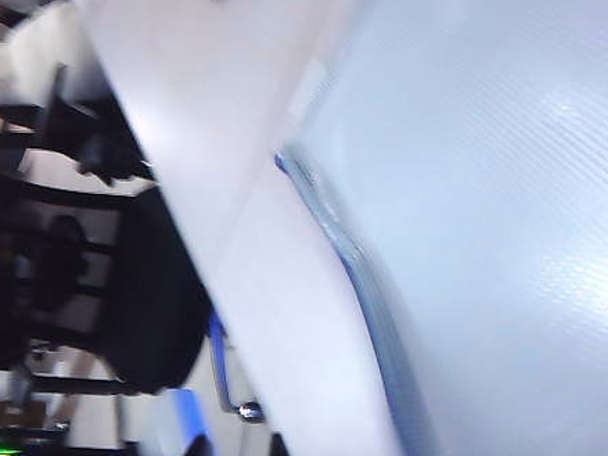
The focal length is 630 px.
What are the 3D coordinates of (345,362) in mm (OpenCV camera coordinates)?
(22, 70, 333)

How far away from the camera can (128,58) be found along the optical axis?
86.1cm

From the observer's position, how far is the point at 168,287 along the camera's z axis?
4.684 feet

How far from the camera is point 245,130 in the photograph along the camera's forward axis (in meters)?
0.492

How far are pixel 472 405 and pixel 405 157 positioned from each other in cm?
12.6

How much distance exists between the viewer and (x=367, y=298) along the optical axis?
12.85 inches

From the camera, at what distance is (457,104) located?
0.969ft

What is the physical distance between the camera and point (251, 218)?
45.6 centimetres

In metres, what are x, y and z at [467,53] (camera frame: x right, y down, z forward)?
(0.077, -0.083, 0.296)

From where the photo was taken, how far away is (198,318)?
1.408 m

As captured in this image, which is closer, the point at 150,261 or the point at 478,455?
the point at 478,455

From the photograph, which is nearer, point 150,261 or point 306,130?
point 306,130

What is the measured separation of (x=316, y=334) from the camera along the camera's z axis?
36.0 centimetres

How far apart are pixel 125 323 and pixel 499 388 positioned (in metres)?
1.485

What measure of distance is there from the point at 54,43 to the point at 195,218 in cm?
151.9

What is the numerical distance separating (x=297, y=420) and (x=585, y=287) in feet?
0.629

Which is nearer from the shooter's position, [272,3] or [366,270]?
[366,270]
